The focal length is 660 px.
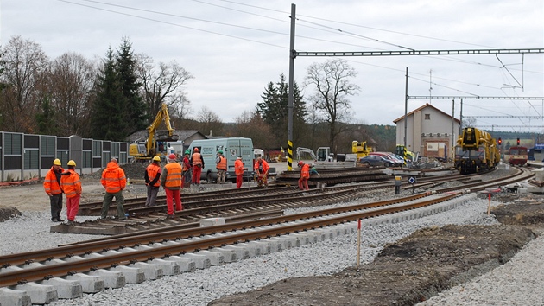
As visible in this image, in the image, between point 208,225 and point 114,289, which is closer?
point 114,289

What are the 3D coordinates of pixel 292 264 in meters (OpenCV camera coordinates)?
(0.33, 1.82, 10.88)

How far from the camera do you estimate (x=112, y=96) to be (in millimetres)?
66938

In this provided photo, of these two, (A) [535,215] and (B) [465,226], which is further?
(A) [535,215]

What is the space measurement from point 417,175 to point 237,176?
1512 centimetres

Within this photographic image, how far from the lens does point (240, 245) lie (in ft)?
39.2

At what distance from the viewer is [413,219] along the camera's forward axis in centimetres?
1856

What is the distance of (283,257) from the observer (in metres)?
11.6

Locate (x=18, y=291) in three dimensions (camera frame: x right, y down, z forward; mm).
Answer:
(-2925, 1600, 7641)

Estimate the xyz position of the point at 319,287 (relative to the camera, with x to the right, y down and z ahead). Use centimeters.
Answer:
(60, 171, 841)

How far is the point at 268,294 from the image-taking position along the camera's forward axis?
8016mm

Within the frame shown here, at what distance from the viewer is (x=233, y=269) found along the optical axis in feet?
33.8

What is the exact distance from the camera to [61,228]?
575 inches

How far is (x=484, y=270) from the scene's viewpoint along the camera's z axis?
1034 cm

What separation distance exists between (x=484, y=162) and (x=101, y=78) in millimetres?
39409

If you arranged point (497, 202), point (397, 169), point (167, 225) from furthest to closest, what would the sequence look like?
point (397, 169), point (497, 202), point (167, 225)

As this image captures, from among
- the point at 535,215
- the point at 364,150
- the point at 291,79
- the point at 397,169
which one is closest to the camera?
the point at 535,215

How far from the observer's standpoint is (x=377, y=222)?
1648 cm

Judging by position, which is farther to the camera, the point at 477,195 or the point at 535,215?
the point at 477,195

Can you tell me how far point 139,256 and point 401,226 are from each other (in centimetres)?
820

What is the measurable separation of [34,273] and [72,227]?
5.98m

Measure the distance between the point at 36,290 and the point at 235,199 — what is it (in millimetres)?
13336

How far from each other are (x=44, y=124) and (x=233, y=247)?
181 feet
